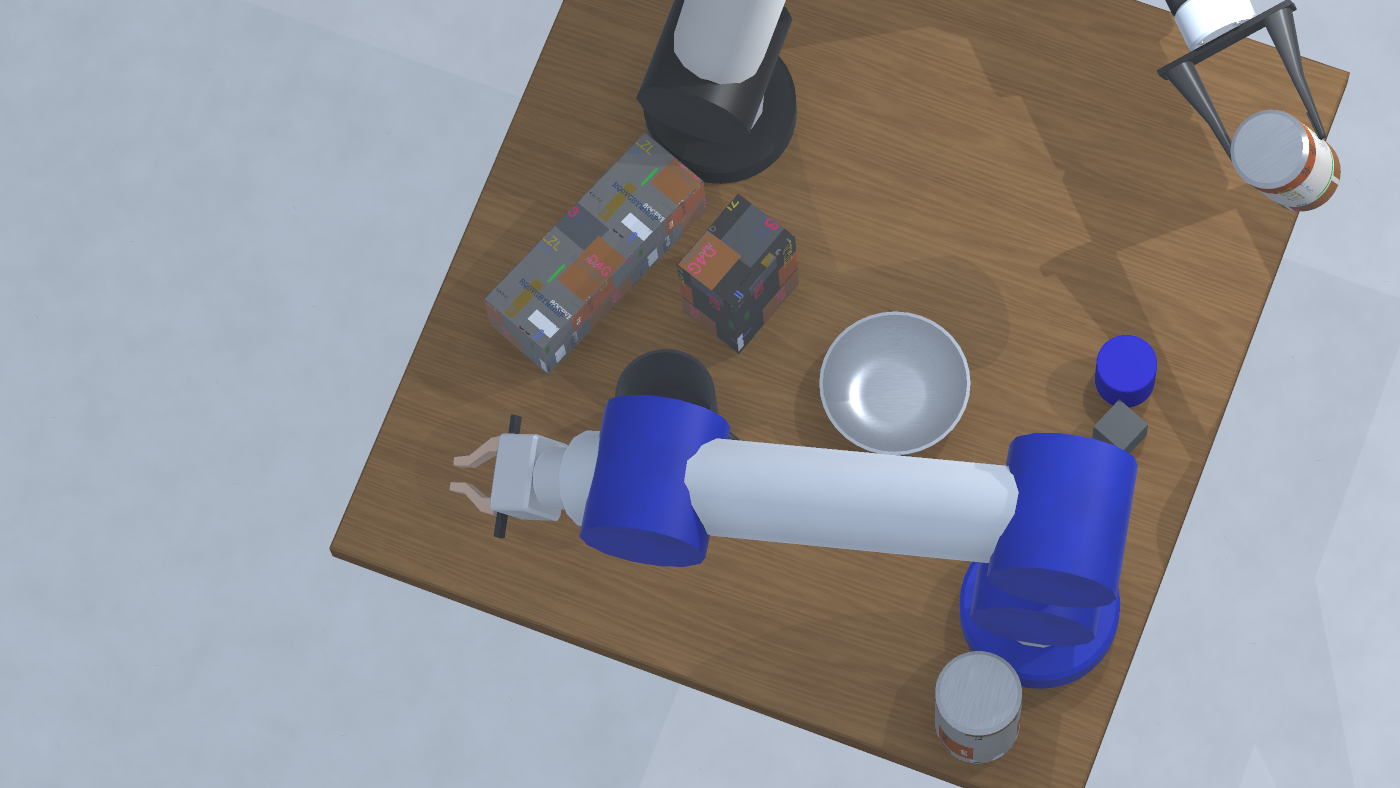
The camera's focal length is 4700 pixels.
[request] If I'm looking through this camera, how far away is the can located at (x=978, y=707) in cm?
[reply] 400 cm
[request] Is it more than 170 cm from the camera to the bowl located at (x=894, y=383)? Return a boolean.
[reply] True
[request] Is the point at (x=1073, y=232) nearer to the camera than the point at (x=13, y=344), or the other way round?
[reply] The point at (x=1073, y=232)
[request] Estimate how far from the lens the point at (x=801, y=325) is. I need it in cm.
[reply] 423 cm
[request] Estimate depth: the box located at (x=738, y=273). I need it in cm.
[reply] 411 cm
